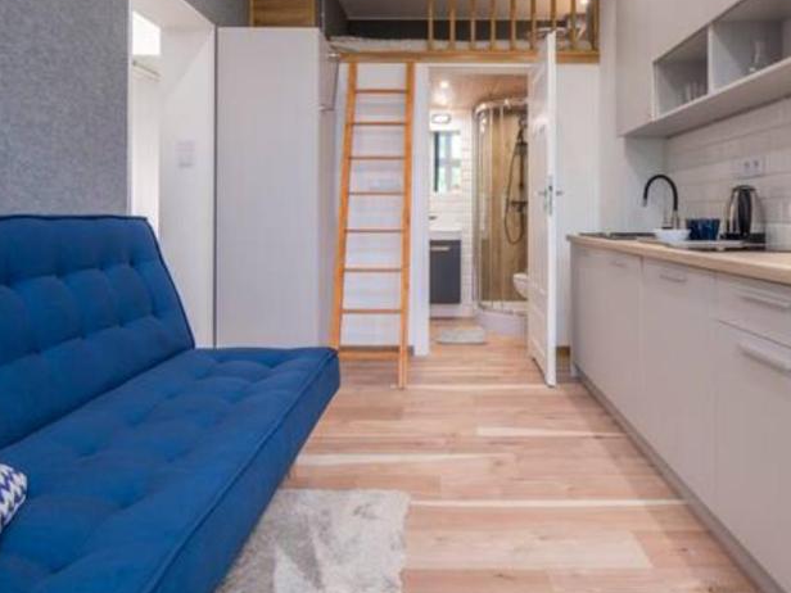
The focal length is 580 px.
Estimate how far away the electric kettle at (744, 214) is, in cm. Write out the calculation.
Opposite edges: (744, 183), (744, 242)
True size ≈ 23.3 cm
Apparent size = 242 - 183 = 59 px
Depth = focal length × true size / apparent size = 580 × 23.3 / 59 = 229.1 cm
